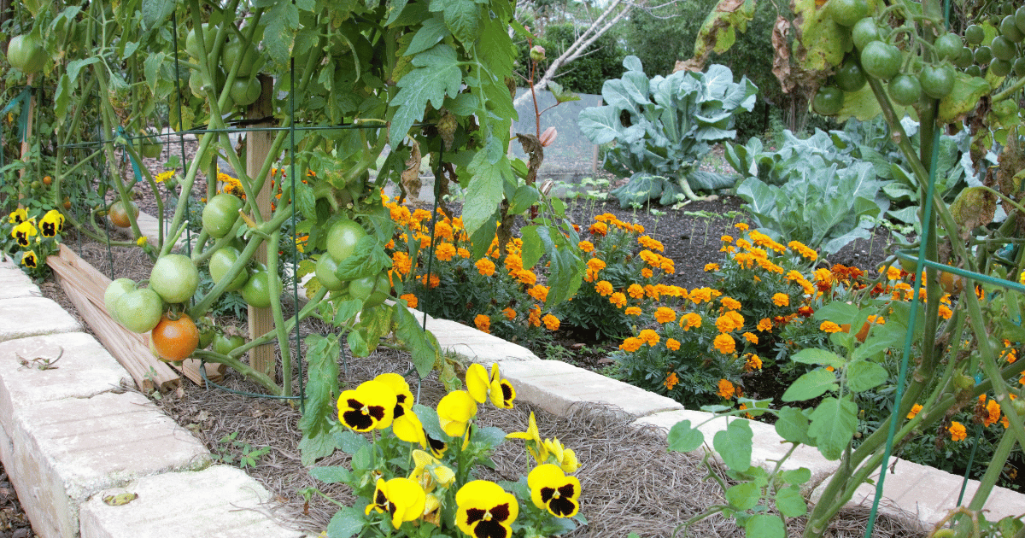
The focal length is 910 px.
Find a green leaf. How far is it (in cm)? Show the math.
Location: (424, 88)
Edges: (389, 140), (452, 48)
Size in pixels = sqrt((452 - 389)^2 + (140 - 48)^2) = 112 px
Actual size ≈ 11.4 cm
Distance from the camera = focal length * actual size / size in pixels = 910 * 11.4 / 112 = 92.6 cm
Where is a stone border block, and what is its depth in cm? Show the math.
Location: (578, 388)
Edges: (488, 363), (681, 408)
Size in pixels = sqrt((681 - 488)^2 + (408 - 363)^2) = 198 px
Actual size ≈ 30.7 cm
Distance from the camera = focal length * actual size / size in pixels = 910 * 30.7 / 198 = 141.1 cm
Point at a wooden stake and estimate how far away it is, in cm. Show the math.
Location: (262, 206)
Edges: (260, 75), (265, 372)
Size in pixels = sqrt((265 - 260)^2 + (372 - 75)^2) = 297 px
Actual size ≈ 43.0 cm
Distance from the camera = focal length * actual size / size in pixels = 910 * 43.0 / 297 = 131.8 cm
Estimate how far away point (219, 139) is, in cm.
121.3
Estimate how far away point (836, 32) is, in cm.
67.8
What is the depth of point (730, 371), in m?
1.715
